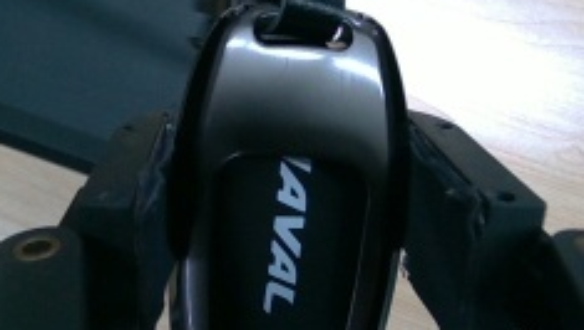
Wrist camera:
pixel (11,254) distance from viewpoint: 0.064 m
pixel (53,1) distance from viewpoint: 0.311 m
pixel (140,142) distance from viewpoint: 0.088 m
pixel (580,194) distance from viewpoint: 0.337 m
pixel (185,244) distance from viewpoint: 0.089 m
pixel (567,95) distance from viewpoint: 0.330 m
